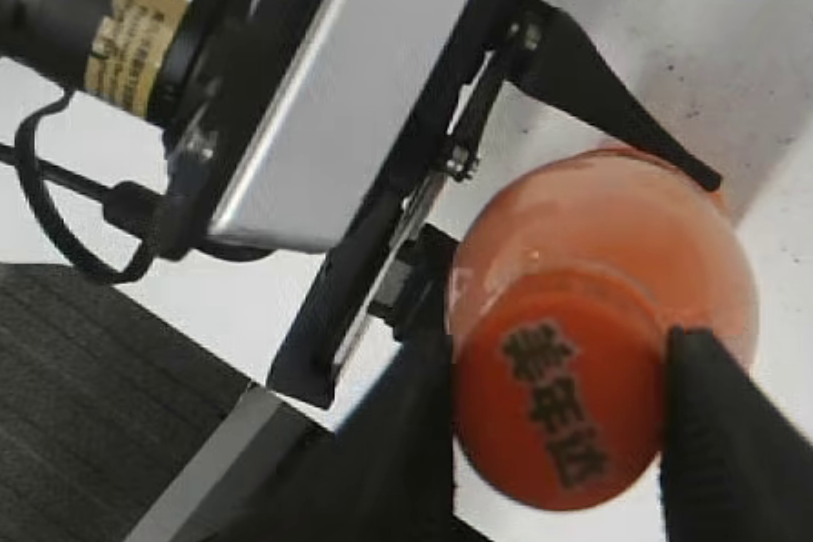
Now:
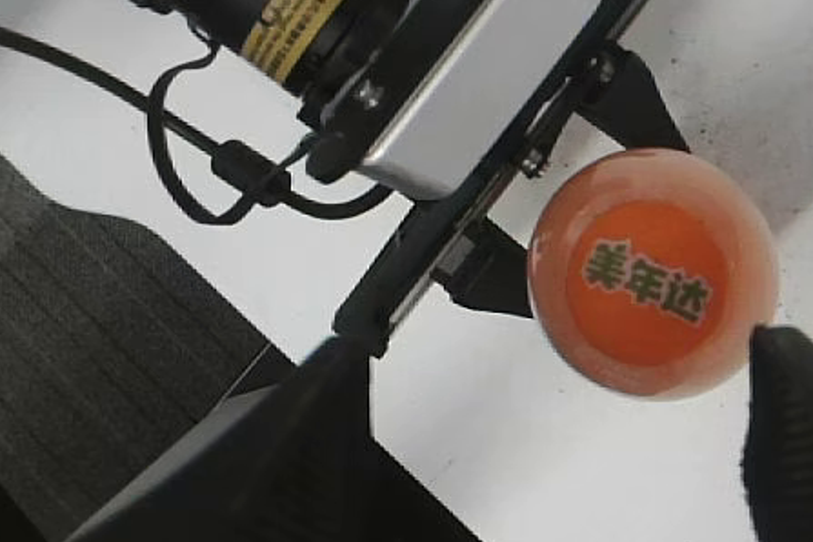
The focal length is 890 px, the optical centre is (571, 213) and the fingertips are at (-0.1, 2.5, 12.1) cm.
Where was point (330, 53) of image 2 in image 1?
[185, 80]
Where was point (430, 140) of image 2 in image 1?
[293, 185]
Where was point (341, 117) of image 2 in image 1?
[180, 173]
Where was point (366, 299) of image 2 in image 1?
[300, 346]
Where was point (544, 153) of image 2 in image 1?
[470, 150]
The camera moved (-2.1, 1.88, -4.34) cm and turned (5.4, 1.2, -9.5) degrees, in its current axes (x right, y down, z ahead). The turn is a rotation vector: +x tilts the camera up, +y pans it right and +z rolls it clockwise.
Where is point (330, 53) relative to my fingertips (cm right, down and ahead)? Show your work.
Match in image 1: (185, 80)
Lens distortion: small
With the camera's turn undone = (185, 80) rotated by (-5.4, -1.2, 9.5) degrees = (188, 101)
Parallax in x = 188 - 330 = -142 px
Pixels from centre = 188 - 571 = -383 px
Depth = (focal length * move right - pixels from centre * move ahead) / parallax = (890 * (-2.1) - (-383) * (-4.34)) / (-142) = (-1869 - 1662.22) / (-142) = -3531.22 / (-142) = 24.9 cm
Right of the camera = (x - centre x) * depth / focal length = (330 - 571) * 24.9 / 890 = -6.7 cm
Down from the camera = (y - centre y) * depth / focal length = (53 - 213) * 24.9 / 890 = -4.5 cm
From the fingertips = (right, down, depth) - fingertips = (-6.7, -4.5, 24.9) - (-0.1, 2.5, 12.1) = (-6.6, -7.0, 12.8) cm
Would the fingertips close on that exact spot? no
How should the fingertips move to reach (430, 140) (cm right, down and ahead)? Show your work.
Match in image 1: (293, 185)
Lens distortion: small
With the camera's turn undone = (293, 185) rotated by (-5.4, -1.2, 9.5) degrees = (274, 221)
Parallax in x = 274 - 430 = -156 px
Pixels from centre = 274 - 571 = -297 px
Depth = (focal length * move right - pixels from centre * move ahead) / parallax = (890 * (-2.1) - (-297) * (-4.34)) / (-156) = (-1869 - 1288.98) / (-156) = -3157.98 / (-156) = 20.2 cm
Right of the camera = (x - centre x) * depth / focal length = (430 - 571) * 20.2 / 890 = -3.2 cm
Down from the camera = (y - centre y) * depth / focal length = (140 - 213) * 20.2 / 890 = -1.7 cm
From the fingertips = (right, down, depth) - fingertips = (-3.2, -1.7, 20.2) - (-0.1, 2.5, 12.1) = (-3.1, -4.2, 8.1) cm
Would the fingertips close on that exact spot? no
